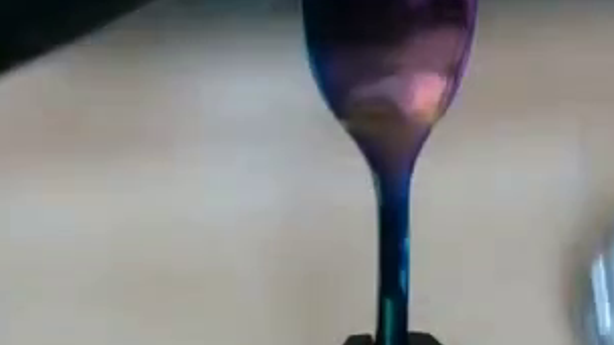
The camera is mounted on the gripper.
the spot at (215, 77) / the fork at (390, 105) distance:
0.127 metres
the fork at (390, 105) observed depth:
0.098 metres
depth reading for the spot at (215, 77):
0.216 metres
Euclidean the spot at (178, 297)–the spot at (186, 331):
0.011 metres
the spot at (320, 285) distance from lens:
0.209 metres
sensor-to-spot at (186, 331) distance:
0.206 metres
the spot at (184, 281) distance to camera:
0.208 metres
